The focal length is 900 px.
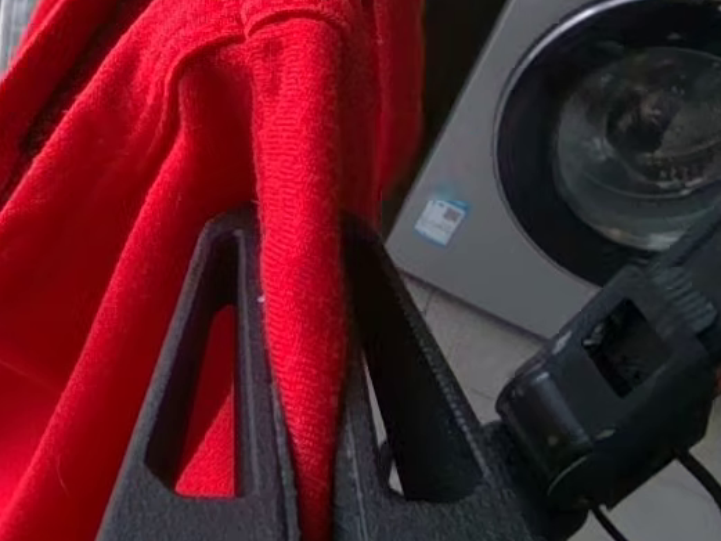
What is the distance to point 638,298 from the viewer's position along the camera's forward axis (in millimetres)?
497

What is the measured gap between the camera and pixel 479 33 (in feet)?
4.723

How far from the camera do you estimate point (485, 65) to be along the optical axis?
4.693 ft

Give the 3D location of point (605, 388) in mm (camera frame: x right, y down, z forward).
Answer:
(129, 64, 517)

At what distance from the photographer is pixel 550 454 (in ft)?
1.773

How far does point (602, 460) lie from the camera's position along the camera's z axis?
20.64 inches

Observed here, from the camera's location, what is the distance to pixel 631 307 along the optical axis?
50.5 cm

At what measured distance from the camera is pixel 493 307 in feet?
5.482

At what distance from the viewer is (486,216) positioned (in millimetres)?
1567

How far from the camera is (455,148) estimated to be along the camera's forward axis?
4.968ft
